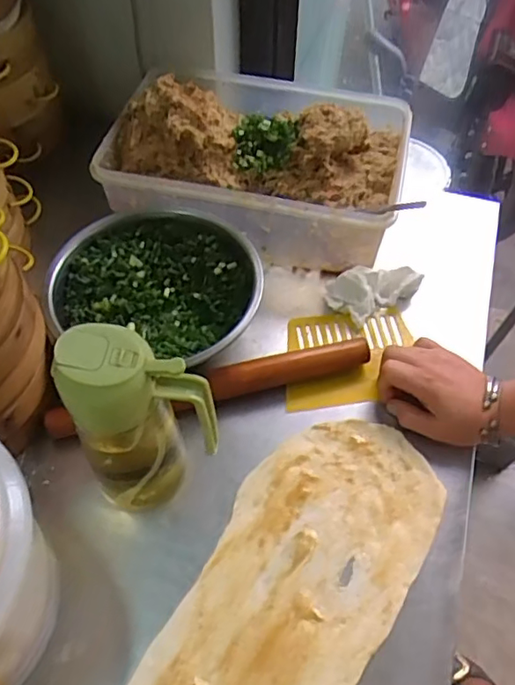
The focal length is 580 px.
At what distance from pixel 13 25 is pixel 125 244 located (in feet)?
0.84

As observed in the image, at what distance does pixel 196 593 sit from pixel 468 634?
89.1cm

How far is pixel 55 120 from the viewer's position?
0.73 meters

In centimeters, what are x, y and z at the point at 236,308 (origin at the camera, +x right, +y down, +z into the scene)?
(-2.1, -3.4, 56.7)

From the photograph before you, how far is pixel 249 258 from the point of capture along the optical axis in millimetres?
563

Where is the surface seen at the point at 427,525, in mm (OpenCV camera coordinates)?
(140, 150, 474)

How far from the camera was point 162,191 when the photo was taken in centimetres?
57.9

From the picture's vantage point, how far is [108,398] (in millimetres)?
357

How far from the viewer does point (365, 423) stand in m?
0.52

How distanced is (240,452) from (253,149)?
338 millimetres

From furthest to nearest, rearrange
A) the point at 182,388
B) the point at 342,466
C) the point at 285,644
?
1. the point at 342,466
2. the point at 285,644
3. the point at 182,388

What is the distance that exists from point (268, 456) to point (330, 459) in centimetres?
5.4

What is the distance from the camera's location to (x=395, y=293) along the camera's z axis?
1.959ft

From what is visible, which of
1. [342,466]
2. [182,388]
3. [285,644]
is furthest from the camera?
[342,466]

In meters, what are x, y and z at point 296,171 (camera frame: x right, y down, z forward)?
(0.043, -0.189, 0.635)

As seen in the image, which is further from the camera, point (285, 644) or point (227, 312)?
point (227, 312)

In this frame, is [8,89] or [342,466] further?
[8,89]

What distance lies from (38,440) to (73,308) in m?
0.12

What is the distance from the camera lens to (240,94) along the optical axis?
69.6 centimetres

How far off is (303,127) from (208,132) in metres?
0.10

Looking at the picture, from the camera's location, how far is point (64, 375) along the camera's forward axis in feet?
1.15

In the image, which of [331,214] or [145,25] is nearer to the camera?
[331,214]

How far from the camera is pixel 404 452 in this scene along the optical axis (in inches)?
20.00
